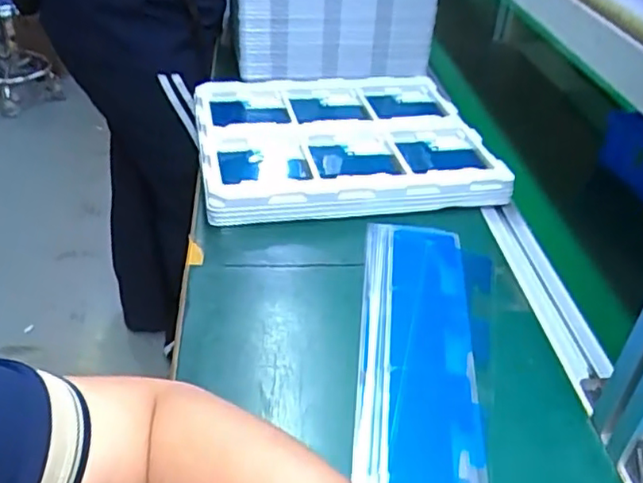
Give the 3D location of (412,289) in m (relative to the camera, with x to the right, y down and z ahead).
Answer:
(0.078, 0.041, 0.533)

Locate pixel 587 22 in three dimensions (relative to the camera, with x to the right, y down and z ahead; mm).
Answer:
(231, -190, 540)

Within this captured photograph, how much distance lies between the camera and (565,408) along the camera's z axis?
17.65 inches

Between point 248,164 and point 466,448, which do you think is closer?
point 466,448

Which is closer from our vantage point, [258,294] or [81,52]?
[258,294]

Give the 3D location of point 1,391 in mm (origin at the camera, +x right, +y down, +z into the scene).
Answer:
(-145, 68, 282)

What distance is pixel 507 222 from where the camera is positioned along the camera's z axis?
63.4 cm

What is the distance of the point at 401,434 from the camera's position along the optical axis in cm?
41.7

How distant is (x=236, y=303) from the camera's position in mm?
524

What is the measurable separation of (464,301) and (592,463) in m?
0.153

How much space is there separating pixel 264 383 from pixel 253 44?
577 mm

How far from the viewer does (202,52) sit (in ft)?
3.002

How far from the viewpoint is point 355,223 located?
621 millimetres

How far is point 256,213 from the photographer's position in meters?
0.604

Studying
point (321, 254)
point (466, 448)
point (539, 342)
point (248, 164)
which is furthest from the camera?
point (248, 164)

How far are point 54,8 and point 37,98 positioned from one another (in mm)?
1797

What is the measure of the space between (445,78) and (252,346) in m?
0.567

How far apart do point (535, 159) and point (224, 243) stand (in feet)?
2.040

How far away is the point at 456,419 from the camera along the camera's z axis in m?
0.427

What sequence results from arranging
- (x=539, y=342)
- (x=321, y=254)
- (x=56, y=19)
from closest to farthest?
(x=539, y=342) → (x=321, y=254) → (x=56, y=19)

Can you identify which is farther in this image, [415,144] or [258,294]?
[415,144]

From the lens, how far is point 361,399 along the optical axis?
1.445ft

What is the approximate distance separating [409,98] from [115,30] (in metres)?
0.441
